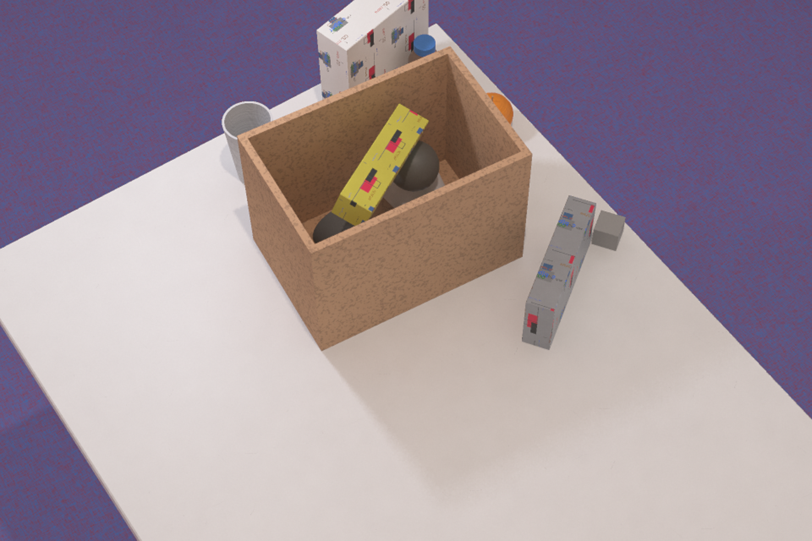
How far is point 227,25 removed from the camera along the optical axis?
134.24 inches

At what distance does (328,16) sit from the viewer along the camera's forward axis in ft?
11.229

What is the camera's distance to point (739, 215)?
10.199 feet

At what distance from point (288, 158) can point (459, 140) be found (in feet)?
0.797

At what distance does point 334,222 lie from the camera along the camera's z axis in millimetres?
1976

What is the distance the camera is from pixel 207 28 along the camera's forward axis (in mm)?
3406

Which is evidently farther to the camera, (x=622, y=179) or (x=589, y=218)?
(x=622, y=179)

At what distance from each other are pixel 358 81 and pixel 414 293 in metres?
0.313

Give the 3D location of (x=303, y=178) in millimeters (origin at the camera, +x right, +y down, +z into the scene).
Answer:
(-133, -119, 1996)

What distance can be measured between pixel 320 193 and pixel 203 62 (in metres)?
1.393

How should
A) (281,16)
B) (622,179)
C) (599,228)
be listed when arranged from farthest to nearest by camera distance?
(281,16)
(622,179)
(599,228)

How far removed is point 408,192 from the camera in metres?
2.008

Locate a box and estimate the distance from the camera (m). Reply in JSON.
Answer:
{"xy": [558, 272], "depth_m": 1.914}

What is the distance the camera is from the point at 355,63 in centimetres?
204.2

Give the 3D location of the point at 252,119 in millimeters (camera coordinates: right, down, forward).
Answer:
(-207, -203, 2069)

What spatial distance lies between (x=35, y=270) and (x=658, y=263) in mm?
825

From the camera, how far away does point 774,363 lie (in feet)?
9.564

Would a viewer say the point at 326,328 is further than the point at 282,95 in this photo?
No
